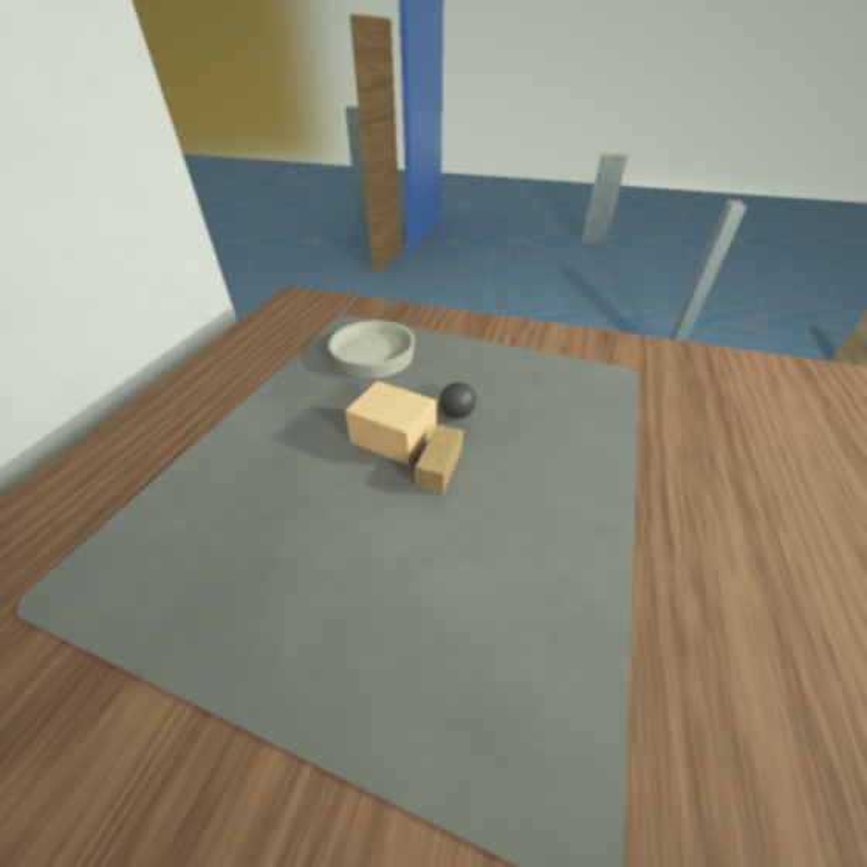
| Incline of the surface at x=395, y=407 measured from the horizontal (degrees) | 0 degrees |
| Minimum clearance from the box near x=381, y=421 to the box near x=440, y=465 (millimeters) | 10 millimetres |
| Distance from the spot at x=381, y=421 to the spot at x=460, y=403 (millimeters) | 90 millimetres |
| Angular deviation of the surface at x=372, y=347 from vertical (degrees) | 90 degrees |
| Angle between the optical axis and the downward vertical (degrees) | 48 degrees |
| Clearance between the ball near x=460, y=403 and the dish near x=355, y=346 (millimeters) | 86 millimetres |
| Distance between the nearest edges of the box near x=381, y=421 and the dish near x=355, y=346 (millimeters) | 65 millimetres |
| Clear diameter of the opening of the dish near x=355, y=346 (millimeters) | 102 millimetres |
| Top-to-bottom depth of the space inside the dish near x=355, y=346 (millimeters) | 16 millimetres |
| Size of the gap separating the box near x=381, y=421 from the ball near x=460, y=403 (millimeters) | 18 millimetres |
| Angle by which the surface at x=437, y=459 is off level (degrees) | 0 degrees |
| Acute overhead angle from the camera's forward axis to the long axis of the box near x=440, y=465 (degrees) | 19 degrees |
